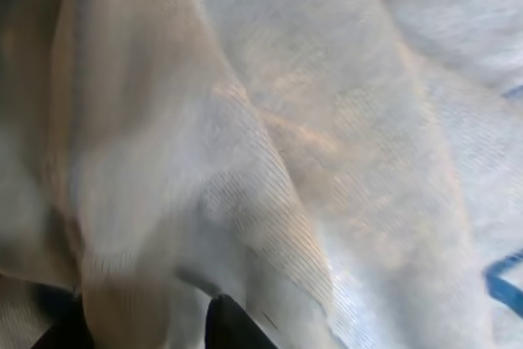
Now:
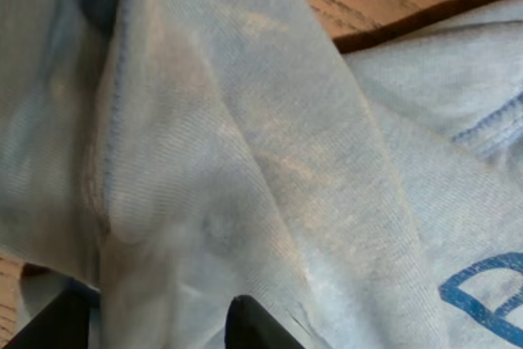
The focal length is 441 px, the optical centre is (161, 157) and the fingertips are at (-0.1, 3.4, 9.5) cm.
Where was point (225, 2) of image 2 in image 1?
out of view
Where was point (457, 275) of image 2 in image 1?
[501, 262]
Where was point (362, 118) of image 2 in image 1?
[402, 72]
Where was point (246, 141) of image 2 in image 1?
[252, 104]
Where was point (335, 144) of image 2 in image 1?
[370, 106]
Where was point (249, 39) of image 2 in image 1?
out of view
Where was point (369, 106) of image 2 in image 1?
[409, 56]
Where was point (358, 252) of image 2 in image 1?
[390, 240]
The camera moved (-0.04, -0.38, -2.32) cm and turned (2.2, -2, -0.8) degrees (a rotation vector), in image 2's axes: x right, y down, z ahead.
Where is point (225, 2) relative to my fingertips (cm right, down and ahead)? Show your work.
Match in image 1: out of view, so can't triangulate
Estimated depth ≈ 11.3 cm
Right of the camera = (x − centre x) × depth / focal length = (225 − 161) × 11.3 / 441 = 1.6 cm
Down from the camera = (y − centre y) × depth / focal length = (2 − 157) × 11.3 / 441 = -4.0 cm
Offset = (right, down, depth) − fingertips = (1.6, -4.0, 11.3) − (-0.1, 3.4, 9.5) = (1.7, -7.4, 1.8) cm
Would the fingertips close on that exact spot? no
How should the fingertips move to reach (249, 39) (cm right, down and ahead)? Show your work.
Match in image 1: out of view, so can't triangulate
Estimated depth ≈ 11.6 cm
Right of the camera = (x − centre x) × depth / focal length = (249 − 161) × 11.6 / 441 = 2.3 cm
Down from the camera = (y − centre y) × depth / focal length = (39 − 157) × 11.6 / 441 = -3.1 cm
Offset = (right, down, depth) − fingertips = (2.3, -3.1, 11.6) − (-0.1, 3.4, 9.5) = (2.4, -6.5, 2.1) cm
Would the fingertips close on that exact spot? no
